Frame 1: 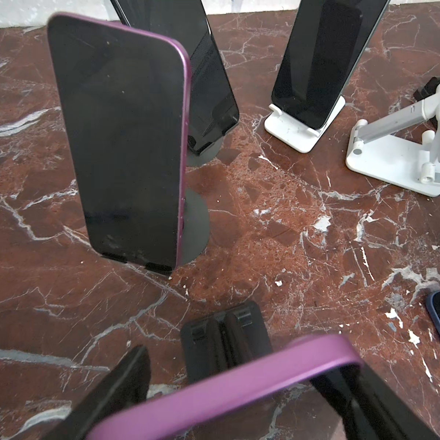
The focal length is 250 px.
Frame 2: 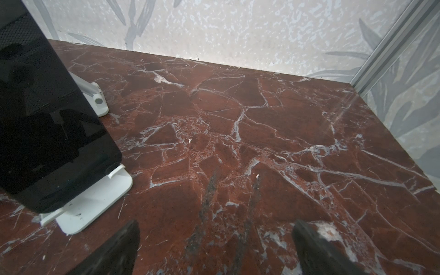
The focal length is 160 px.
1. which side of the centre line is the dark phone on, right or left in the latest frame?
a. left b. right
a. left
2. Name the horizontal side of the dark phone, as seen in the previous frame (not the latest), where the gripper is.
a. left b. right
a. left
